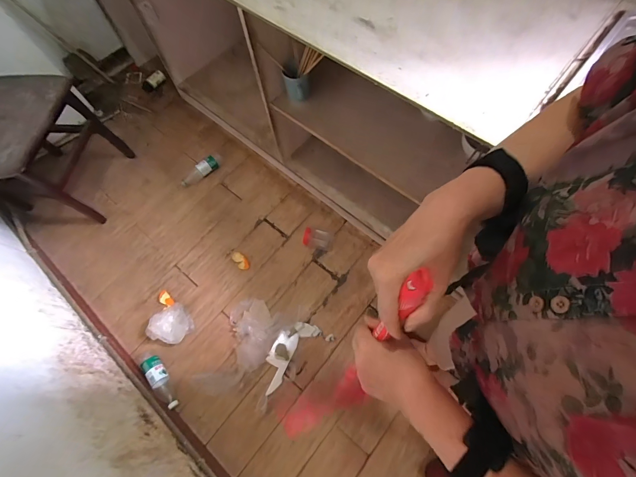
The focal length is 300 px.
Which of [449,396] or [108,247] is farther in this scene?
[108,247]

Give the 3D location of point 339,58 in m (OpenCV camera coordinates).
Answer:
(0.047, -0.385, 0.650)

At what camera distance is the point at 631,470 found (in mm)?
160

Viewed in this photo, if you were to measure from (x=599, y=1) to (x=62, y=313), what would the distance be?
1781mm

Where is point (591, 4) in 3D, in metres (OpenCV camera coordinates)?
(0.614, -0.526, 0.685)

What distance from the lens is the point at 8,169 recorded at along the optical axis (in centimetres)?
97.5

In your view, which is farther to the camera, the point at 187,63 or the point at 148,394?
the point at 187,63

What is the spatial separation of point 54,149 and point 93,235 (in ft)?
1.817

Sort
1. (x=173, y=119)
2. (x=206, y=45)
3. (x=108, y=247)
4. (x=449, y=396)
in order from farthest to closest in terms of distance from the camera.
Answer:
(x=173, y=119) → (x=206, y=45) → (x=108, y=247) → (x=449, y=396)

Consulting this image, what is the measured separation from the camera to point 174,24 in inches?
53.51

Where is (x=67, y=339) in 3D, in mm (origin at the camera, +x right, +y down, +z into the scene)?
(-794, 319, 966)

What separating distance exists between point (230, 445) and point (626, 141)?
1.225 metres

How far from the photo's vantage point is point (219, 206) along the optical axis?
1.404 metres

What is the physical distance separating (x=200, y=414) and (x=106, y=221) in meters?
0.940

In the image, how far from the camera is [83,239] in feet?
4.509

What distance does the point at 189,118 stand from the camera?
165.4 centimetres

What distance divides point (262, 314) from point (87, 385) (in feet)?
1.840

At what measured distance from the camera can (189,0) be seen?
1285mm

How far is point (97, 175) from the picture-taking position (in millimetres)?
1405

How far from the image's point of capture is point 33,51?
4.321ft

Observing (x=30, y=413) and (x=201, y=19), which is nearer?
(x=30, y=413)

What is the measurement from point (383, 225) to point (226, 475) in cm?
101.9

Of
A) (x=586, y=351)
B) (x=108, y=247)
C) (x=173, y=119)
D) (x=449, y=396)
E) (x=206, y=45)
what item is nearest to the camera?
(x=586, y=351)
